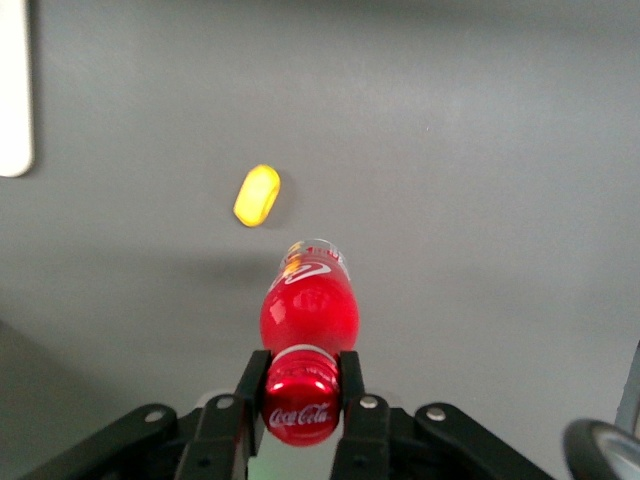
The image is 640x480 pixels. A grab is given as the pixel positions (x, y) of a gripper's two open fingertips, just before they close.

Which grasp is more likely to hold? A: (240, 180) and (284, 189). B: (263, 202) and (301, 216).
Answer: A

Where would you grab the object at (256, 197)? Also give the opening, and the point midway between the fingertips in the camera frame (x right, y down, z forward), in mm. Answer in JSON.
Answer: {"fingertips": [[237, 185], [280, 204]], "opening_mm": 63, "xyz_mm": [-88, -61, 517]}

